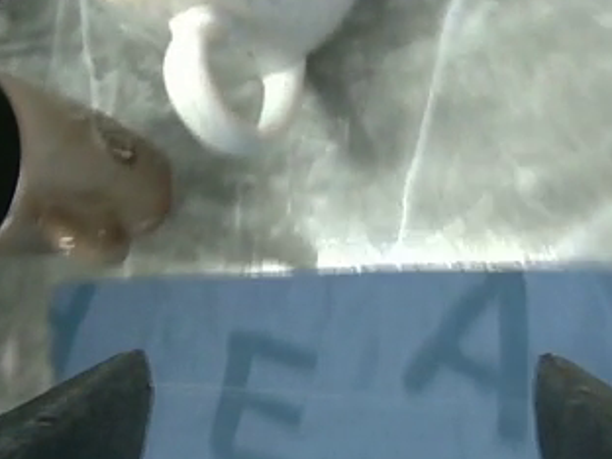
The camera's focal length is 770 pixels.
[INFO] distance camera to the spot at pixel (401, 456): 272 millimetres.
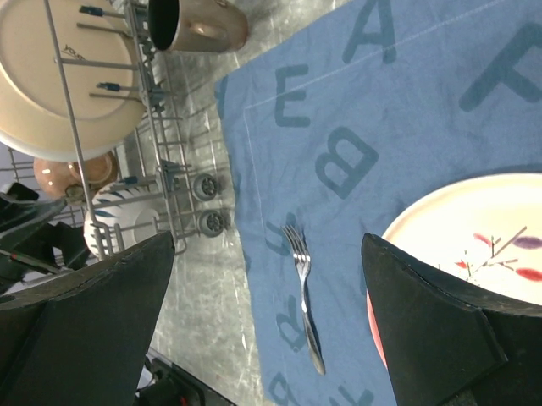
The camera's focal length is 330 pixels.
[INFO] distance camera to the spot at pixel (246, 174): 383 millimetres.
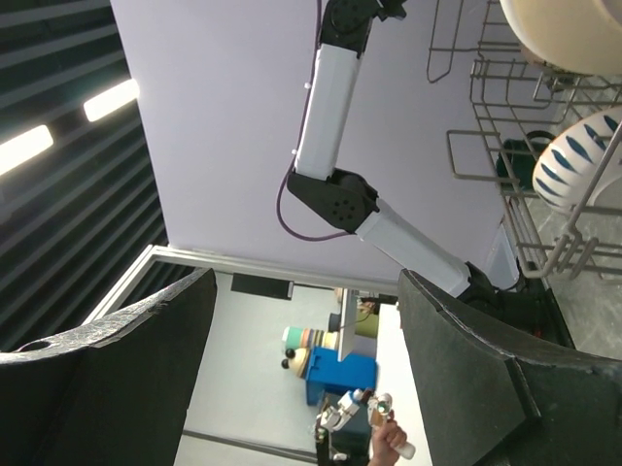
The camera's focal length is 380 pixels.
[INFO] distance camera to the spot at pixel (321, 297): 3388 millimetres.
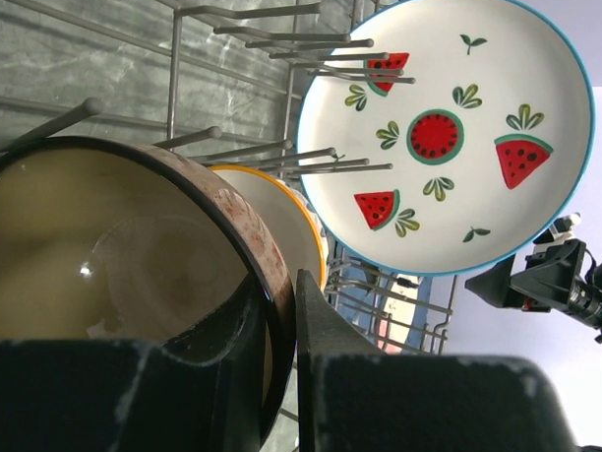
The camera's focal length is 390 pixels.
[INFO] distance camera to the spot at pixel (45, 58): 192 millimetres.
